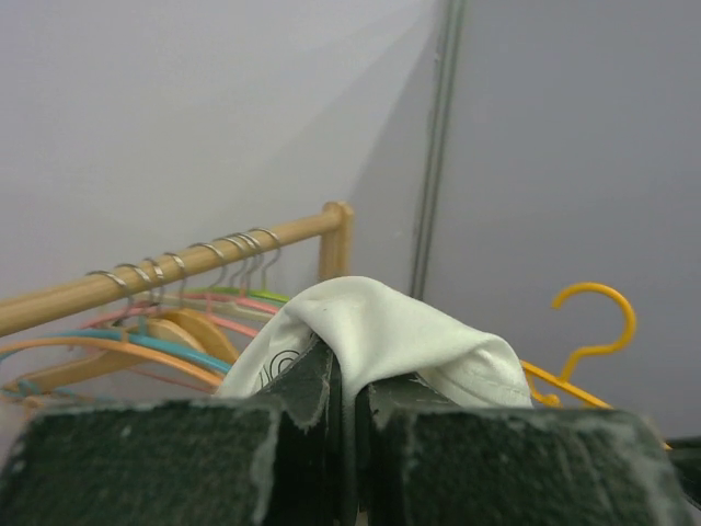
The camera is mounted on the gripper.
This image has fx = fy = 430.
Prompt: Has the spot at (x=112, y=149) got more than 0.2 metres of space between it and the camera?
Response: Yes.

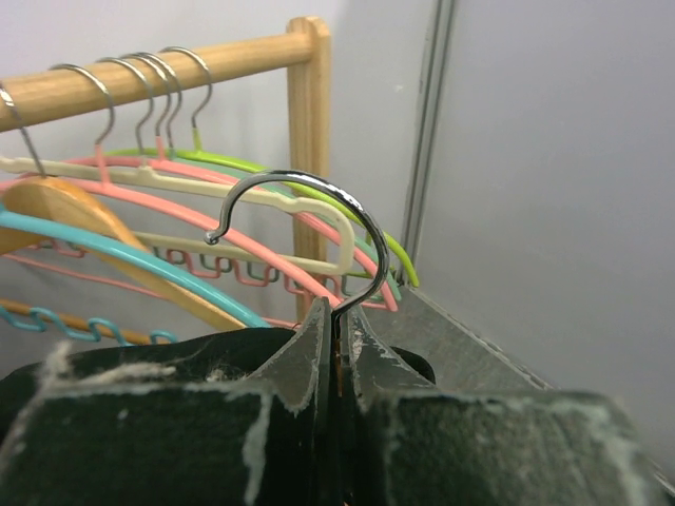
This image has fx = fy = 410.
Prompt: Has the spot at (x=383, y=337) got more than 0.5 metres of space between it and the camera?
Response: Yes.

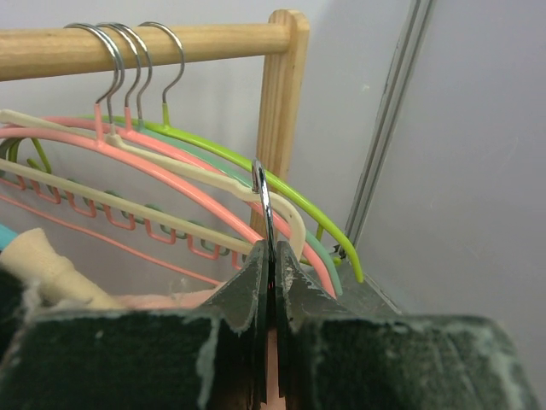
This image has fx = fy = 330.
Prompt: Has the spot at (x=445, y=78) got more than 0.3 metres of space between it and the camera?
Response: Yes.

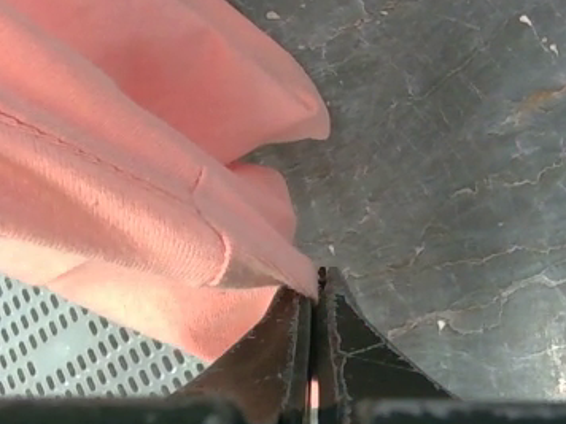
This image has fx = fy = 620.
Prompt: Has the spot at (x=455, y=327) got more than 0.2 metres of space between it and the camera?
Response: Yes.

